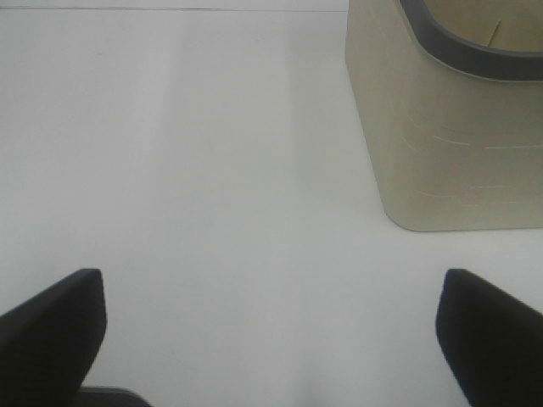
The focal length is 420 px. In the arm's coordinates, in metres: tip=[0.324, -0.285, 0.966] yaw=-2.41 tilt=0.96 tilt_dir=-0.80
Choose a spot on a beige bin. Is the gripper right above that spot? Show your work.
Beige bin: at (441, 144)
Where the gripper would land: below the picture
Offset right in the picture ≈ 0.124 m
Offset up in the picture ≈ 0.162 m
Picture right, in the arm's axes = (cos(yaw), sin(yaw)) = (cos(-2.41), sin(-2.41)) = (-0.744, -0.668)
Picture up, in the arm's axes = (-sin(yaw), cos(yaw)) = (0.668, -0.744)
Move = offset right * picture right + offset up * picture up = 0.124 * (-0.744, -0.668) + 0.162 * (0.668, -0.744) = (0.016, -0.203) m
New position = tip + move = (0.324, -0.285) + (0.016, -0.203) = (0.340, -0.488) m
Length of the move = sqrt(0.016^2 + (-0.203)^2) = 0.204 m
Lined up (within 0.02 m)? 0.204 >= 0.02, so no
